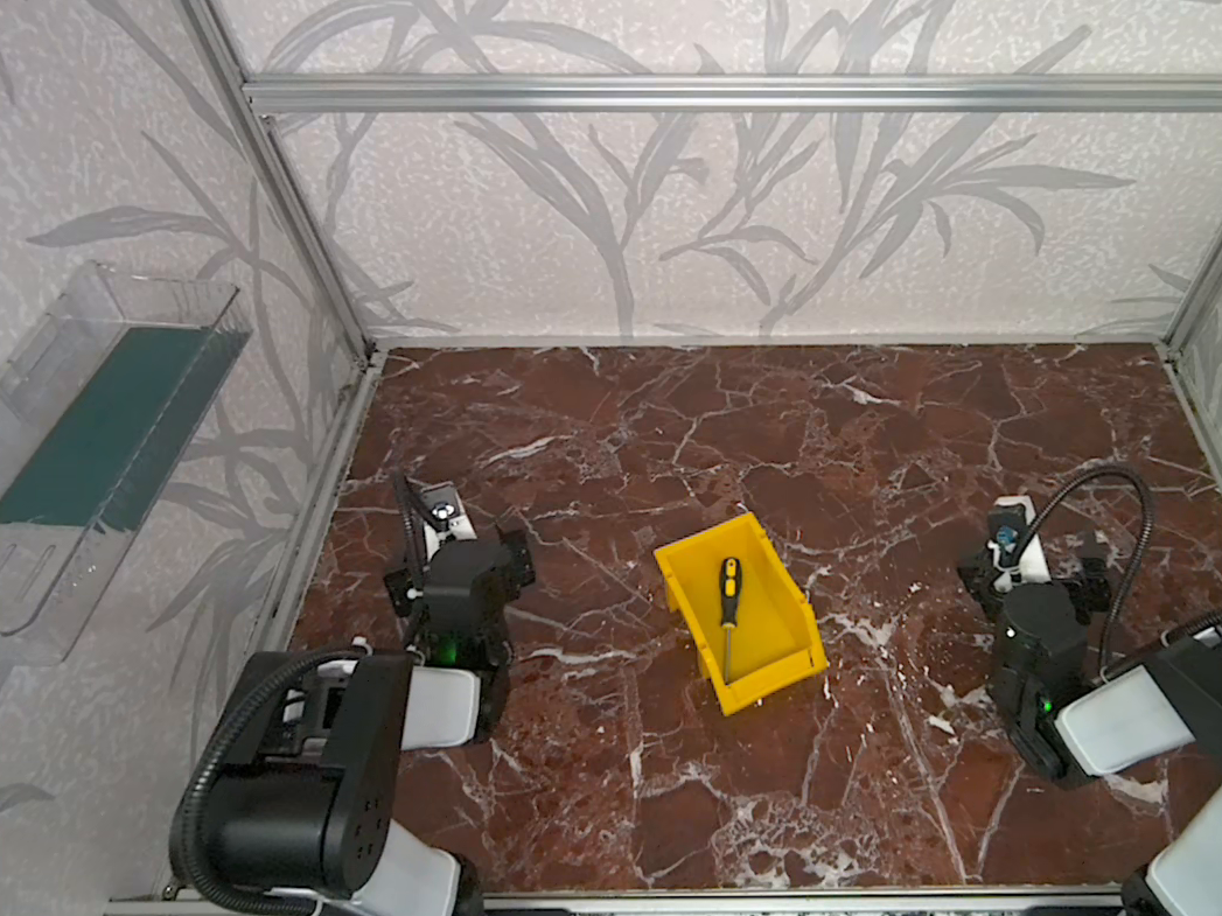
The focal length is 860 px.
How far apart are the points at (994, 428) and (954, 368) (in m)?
0.117
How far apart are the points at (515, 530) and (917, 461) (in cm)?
51.9
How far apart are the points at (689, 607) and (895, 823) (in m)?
0.288
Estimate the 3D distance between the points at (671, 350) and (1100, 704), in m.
0.750
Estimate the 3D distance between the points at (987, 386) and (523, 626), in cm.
69.1
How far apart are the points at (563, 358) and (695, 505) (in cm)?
31.9
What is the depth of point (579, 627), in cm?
96.1
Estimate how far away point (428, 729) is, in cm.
60.5
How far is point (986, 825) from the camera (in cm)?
82.7
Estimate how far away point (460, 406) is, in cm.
116.7
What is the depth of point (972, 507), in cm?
106.4
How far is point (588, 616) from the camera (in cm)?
96.8
